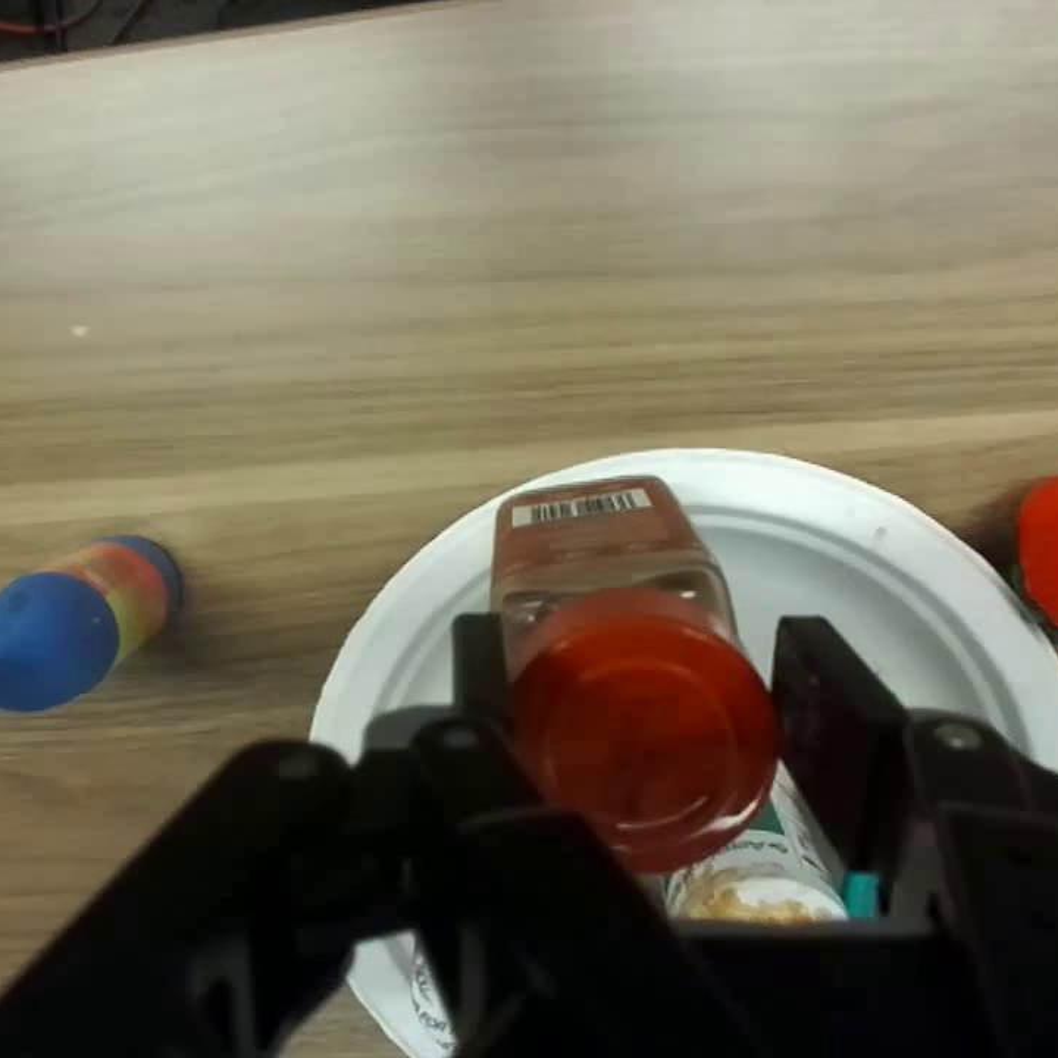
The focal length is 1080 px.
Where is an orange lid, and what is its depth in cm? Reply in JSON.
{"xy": [642, 700], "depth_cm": 16.1}
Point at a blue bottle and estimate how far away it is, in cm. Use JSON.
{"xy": [74, 614], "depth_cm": 25.9}
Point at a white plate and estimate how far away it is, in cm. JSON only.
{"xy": [826, 545], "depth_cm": 28.9}
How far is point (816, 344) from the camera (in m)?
0.293
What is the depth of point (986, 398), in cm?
29.1
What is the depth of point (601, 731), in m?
0.162
